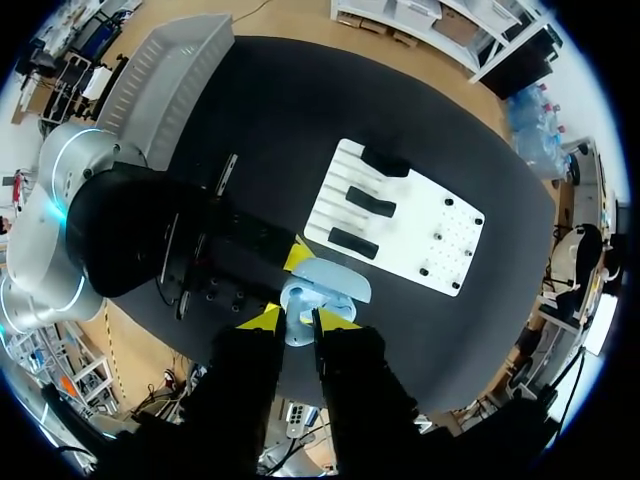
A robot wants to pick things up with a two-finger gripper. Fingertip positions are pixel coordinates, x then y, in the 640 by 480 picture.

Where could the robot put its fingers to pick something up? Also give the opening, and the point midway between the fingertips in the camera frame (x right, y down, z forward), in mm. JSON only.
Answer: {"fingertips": [[344, 255], [356, 227]], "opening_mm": 42, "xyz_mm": [60, 11, 291]}

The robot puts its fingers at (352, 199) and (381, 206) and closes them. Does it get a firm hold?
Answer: No

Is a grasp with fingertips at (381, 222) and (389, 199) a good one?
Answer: Yes

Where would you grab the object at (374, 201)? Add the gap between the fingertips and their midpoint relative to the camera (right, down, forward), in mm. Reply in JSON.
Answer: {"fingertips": [[361, 216], [372, 189]], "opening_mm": 42, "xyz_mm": [83, -42, 284]}

